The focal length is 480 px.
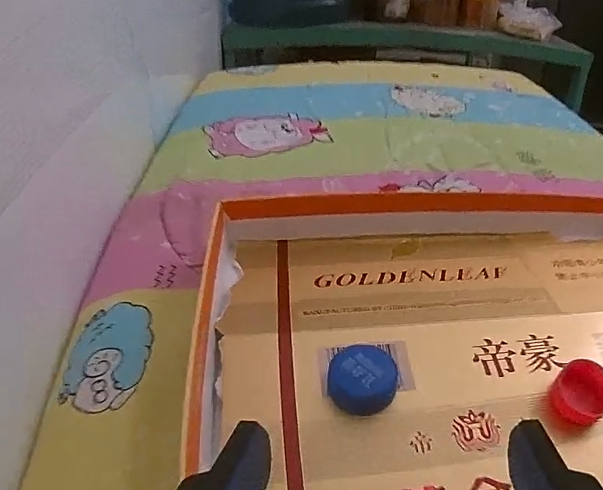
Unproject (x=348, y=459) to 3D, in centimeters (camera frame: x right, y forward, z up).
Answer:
(1.7, 17.6, -8.5)

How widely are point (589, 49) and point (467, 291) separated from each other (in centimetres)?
205.0

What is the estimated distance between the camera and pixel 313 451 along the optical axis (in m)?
0.179

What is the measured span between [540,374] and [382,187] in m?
0.196

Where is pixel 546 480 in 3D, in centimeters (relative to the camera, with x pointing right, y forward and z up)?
(4.8, 7.8, -4.7)

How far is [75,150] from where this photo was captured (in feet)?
0.946

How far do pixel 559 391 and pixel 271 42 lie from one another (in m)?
0.882

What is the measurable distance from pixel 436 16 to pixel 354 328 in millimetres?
934

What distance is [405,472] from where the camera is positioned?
0.169 metres

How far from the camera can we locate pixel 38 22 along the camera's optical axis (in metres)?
0.224

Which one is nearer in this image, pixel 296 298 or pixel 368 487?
pixel 368 487

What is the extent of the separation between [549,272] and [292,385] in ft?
0.575

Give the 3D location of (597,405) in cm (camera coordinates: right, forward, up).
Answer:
(13.4, 17.8, -7.2)

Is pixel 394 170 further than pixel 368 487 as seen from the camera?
Yes

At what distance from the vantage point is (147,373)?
221 mm

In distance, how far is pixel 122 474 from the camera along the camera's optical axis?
0.576 feet

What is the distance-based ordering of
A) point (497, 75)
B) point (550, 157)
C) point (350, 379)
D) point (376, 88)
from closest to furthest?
point (350, 379), point (550, 157), point (376, 88), point (497, 75)

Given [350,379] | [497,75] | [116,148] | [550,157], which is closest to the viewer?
[350,379]

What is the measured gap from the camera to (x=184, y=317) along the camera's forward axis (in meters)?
0.252

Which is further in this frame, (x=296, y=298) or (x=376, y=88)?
(x=376, y=88)

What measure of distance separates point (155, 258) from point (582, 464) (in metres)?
0.266

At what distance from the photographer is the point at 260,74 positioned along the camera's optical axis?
642mm

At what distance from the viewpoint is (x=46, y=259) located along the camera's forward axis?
0.803 ft
